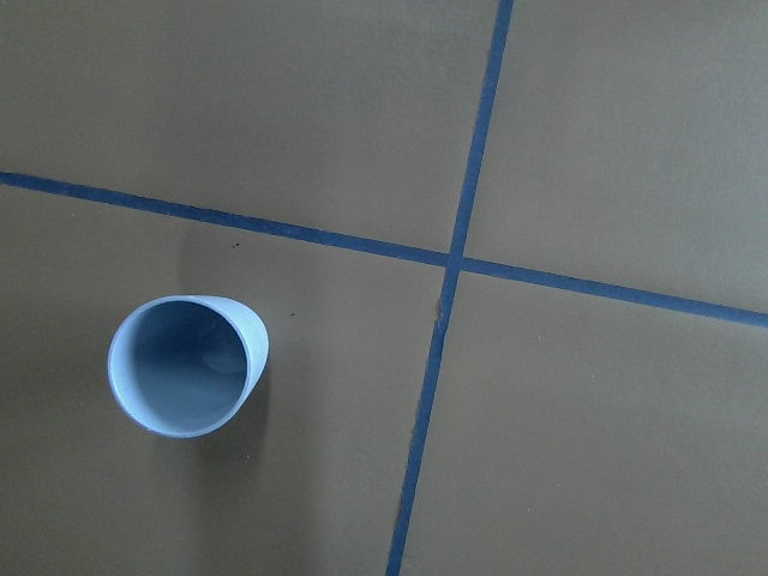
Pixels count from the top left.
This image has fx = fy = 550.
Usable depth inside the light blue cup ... 4.1 inches
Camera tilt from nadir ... 3°
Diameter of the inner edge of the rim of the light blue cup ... 2.8 inches
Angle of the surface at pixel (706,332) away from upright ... 90°
